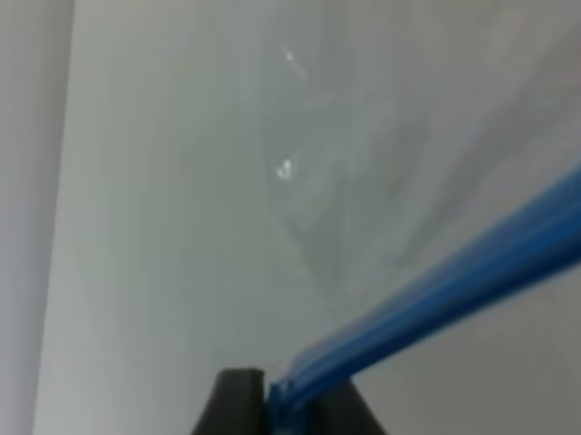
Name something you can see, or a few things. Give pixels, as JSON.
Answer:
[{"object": "smooth blue zip strip", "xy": [493, 261]}]

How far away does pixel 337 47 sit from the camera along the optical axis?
0.733ft

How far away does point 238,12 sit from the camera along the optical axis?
251 millimetres

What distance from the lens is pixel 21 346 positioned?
0.473m

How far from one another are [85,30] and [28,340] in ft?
0.736

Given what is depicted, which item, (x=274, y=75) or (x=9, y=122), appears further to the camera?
(x=9, y=122)

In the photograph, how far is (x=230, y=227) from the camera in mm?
270

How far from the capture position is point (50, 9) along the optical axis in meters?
0.382

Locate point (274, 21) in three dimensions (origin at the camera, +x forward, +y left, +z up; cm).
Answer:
(24.2, 0.5, 5.9)

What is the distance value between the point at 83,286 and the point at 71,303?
0.019m

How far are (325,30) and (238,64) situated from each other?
40 millimetres

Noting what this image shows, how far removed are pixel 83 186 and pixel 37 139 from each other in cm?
8.2

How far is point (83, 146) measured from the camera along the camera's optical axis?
0.341 metres

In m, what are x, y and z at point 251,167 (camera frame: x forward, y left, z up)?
(0.258, 0.013, 0.016)

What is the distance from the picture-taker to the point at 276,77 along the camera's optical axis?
245 mm

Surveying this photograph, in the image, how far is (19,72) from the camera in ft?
1.283

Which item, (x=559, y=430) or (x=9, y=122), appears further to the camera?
(x=9, y=122)
